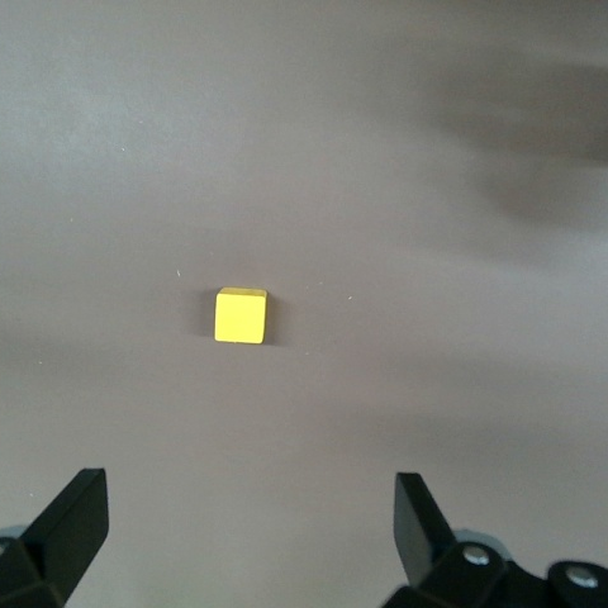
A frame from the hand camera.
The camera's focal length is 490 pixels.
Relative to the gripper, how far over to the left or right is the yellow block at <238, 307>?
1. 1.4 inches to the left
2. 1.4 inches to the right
1
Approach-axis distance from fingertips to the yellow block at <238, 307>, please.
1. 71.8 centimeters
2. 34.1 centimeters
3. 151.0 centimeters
2
